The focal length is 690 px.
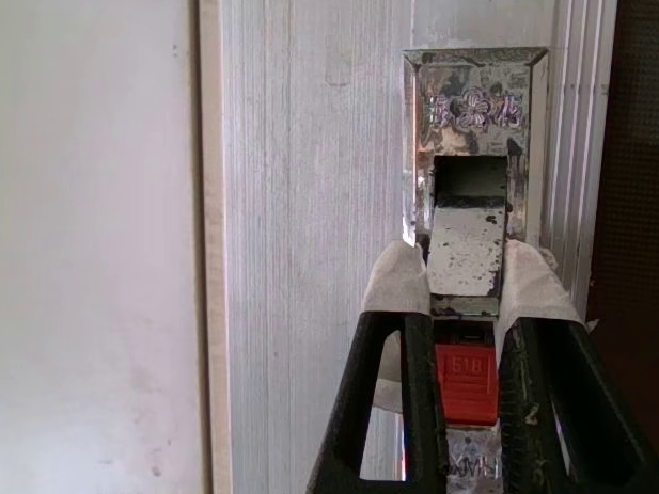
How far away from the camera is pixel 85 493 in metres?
0.434

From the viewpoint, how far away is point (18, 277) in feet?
1.387

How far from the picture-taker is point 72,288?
0.414 m

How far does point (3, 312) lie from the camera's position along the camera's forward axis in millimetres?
429

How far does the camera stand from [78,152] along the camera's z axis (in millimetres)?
400

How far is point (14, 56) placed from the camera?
0.401 metres

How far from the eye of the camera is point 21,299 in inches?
16.70

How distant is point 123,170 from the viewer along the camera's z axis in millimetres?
394

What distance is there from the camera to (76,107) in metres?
0.396
